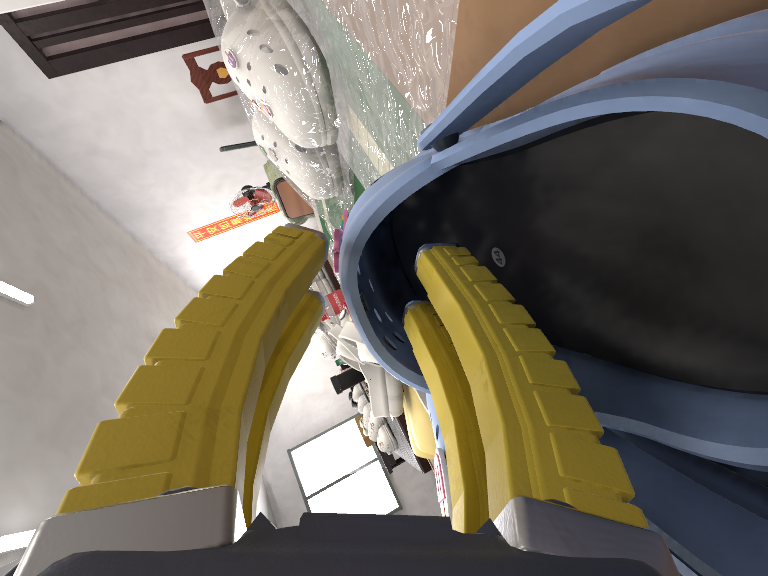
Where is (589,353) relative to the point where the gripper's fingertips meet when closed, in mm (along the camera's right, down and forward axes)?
(88, 27, -14)

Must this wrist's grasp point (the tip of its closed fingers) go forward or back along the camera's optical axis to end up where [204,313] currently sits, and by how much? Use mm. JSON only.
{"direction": "back", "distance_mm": 62}

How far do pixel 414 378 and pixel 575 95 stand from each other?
11.5 centimetres

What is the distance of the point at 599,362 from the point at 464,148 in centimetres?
9.6

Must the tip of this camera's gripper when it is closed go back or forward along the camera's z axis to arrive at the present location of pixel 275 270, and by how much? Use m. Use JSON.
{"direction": "back", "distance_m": 0.041}

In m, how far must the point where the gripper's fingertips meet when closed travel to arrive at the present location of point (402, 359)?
0.050

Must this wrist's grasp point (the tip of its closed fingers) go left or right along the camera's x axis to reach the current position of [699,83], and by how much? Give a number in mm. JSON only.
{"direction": "right", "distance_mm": 58}

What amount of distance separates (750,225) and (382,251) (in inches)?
9.87

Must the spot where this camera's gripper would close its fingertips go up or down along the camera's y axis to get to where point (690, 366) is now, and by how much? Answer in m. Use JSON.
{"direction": "down", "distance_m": 0.024}

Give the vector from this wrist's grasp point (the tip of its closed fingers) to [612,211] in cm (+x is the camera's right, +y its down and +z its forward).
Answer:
(7.4, -2.1, -4.8)

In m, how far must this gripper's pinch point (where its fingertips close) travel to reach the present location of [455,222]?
0.072

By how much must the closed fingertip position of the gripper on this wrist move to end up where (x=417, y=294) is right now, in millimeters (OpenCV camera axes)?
(38, 7, 164)

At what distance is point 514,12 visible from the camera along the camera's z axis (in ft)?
0.468

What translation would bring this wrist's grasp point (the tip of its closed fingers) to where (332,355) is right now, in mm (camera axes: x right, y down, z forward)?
(-268, 362, 1647)

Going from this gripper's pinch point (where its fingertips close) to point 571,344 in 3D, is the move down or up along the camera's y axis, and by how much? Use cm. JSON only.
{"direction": "down", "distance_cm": 2.5}

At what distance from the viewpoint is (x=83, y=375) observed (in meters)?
2.894

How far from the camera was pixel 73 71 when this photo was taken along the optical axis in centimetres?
318.6

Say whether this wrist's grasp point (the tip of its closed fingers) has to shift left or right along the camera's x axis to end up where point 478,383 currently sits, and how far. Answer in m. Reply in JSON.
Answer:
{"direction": "right", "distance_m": 0.032}

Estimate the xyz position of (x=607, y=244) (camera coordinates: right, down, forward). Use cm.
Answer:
(7.0, -1.4, 10.5)

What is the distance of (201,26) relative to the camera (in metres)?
3.351
